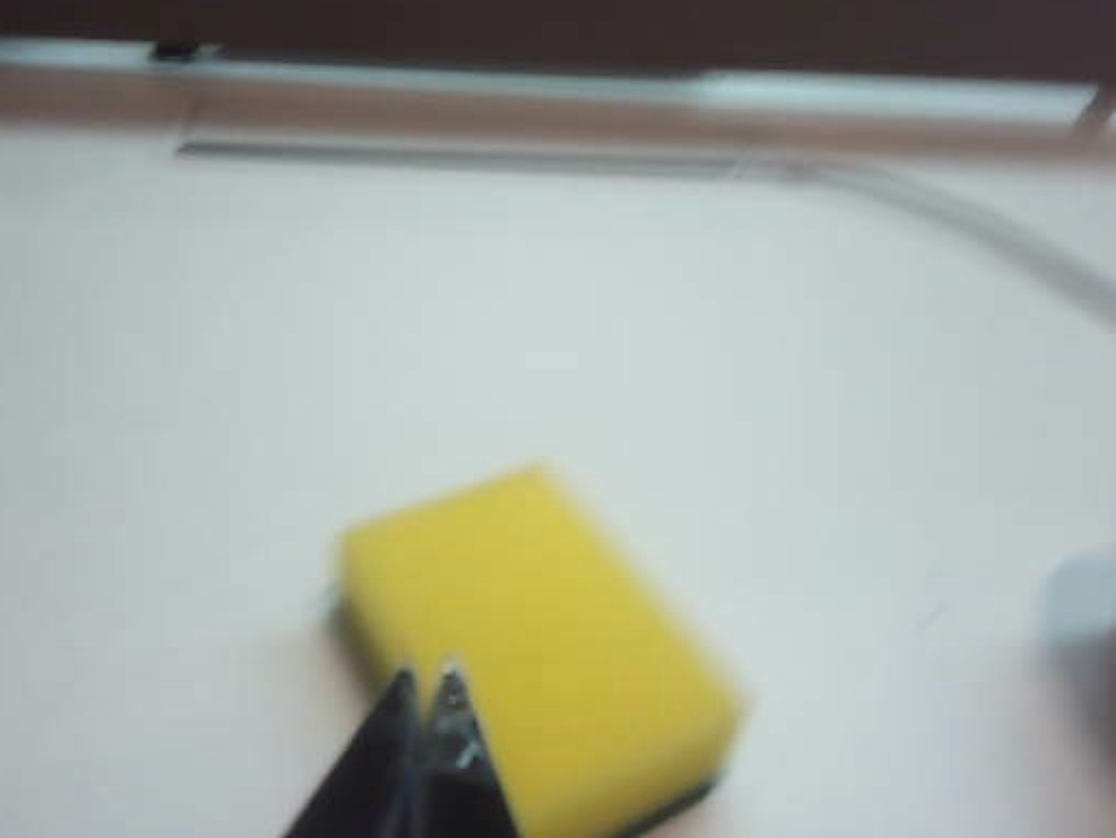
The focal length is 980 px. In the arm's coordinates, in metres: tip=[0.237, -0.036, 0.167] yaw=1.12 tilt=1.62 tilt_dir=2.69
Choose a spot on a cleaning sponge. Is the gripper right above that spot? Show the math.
Cleaning sponge: at (541, 645)
Where the gripper would land: below the picture
Offset right in the picture ≈ 0.025 m
Offset up in the picture ≈ 0.122 m
Picture right, in the arm's axes = (cos(yaw), sin(yaw)) = (cos(1.12), sin(1.12)) = (0.436, 0.900)
Picture up, in the arm's axes = (-sin(yaw), cos(yaw)) = (-0.900, 0.436)
Move = offset right × picture right + offset up × picture up = 0.025 × (0.436, 0.900) + 0.122 × (-0.900, 0.436) = (-0.099, 0.076) m
New position = tip + move = (0.237, -0.036) + (-0.099, 0.076) = (0.138, 0.040) m
Distance to move = √((-0.099)² + 0.076²) = 0.125 m
Lined up (within 0.02 m)? 0.125 ≥ 0.02, so no
